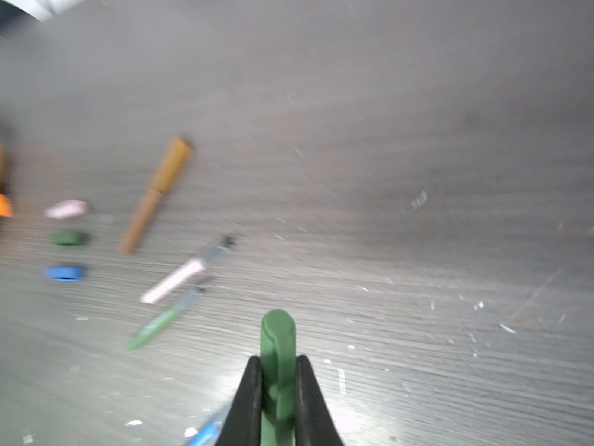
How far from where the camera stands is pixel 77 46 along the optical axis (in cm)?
36.1

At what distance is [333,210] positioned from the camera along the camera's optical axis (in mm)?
205

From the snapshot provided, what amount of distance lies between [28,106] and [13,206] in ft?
0.534

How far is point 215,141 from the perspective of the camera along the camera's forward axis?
0.830 ft

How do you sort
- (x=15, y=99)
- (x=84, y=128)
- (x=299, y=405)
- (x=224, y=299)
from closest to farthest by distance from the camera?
1. (x=299, y=405)
2. (x=224, y=299)
3. (x=84, y=128)
4. (x=15, y=99)

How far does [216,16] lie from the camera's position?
0.272 m

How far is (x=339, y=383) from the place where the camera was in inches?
7.43

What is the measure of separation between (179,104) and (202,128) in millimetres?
47

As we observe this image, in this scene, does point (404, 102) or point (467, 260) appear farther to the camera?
point (404, 102)

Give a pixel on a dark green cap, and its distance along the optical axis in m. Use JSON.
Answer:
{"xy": [68, 239], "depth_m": 0.301}

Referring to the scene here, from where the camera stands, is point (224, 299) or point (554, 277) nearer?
point (554, 277)

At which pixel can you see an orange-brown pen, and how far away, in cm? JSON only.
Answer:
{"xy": [157, 193], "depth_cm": 25.9}

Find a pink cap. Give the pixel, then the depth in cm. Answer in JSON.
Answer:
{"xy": [67, 208], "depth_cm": 31.1}

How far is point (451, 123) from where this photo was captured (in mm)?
186

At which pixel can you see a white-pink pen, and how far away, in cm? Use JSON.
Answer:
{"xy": [172, 283], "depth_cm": 24.3}

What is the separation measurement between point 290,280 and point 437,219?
0.385 feet

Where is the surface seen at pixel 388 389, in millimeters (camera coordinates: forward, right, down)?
(178, 63, 109)

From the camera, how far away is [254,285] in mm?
220

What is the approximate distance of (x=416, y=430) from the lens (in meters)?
0.170

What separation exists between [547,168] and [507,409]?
0.455ft

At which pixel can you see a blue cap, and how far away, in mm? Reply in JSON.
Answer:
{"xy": [65, 272], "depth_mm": 296}

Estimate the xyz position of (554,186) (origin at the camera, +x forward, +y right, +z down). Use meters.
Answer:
(0.164, 0.155, -0.021)
